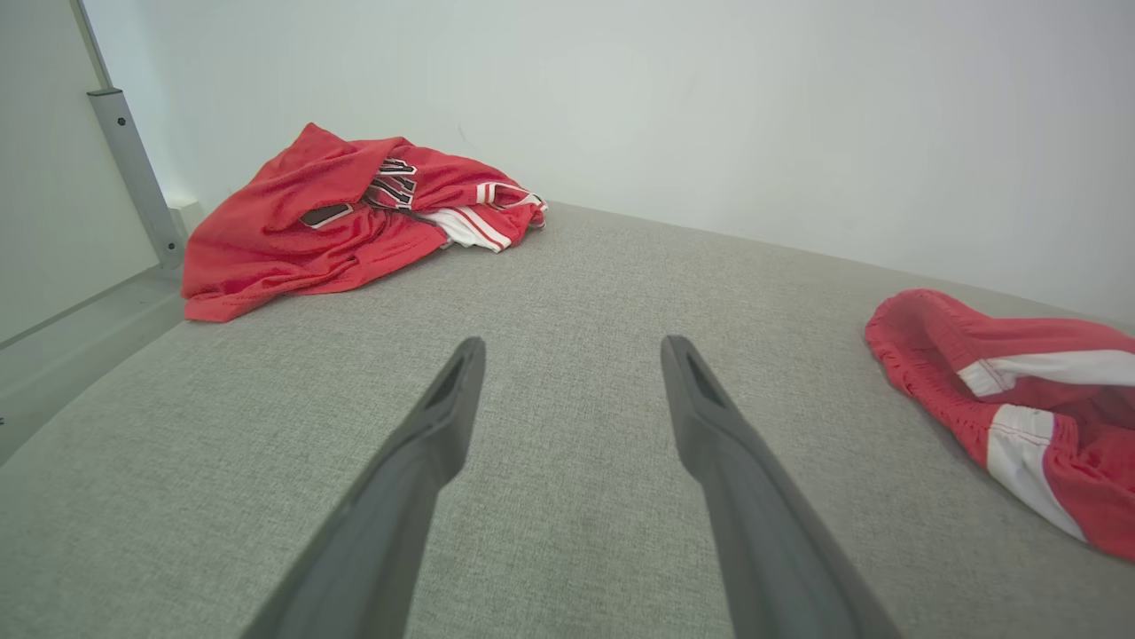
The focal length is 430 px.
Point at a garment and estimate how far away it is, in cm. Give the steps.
Pixel: (348, 207)
Opposite edges: (188, 242), (487, 166)
Size in pixels = √((487 − 188)² + (242 − 166)²) = 309 px
True size ≈ 24.5 cm
Depth = focal length × true size ÷ size in pixels = 430 × 24.5 ÷ 309 = 34.1 cm
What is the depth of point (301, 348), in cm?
26.7
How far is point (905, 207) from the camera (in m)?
0.58
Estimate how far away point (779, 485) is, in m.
0.07
